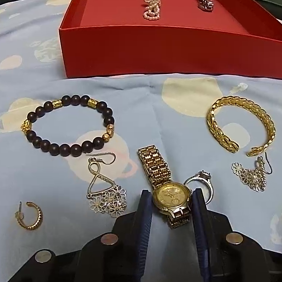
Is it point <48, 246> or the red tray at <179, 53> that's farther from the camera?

red tray at <179, 53>

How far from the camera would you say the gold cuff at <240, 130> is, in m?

0.165

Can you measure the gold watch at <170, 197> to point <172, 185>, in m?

0.008

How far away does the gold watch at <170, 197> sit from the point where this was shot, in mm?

123

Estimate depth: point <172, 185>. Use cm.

12.7

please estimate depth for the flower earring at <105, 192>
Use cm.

13.2

